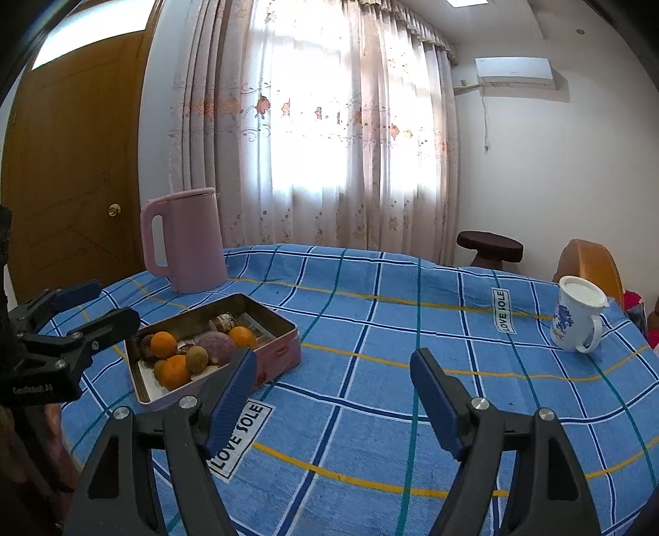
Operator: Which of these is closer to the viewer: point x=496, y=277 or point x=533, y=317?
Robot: point x=533, y=317
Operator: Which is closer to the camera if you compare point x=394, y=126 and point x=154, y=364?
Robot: point x=154, y=364
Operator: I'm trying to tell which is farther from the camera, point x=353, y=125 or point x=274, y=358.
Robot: point x=353, y=125
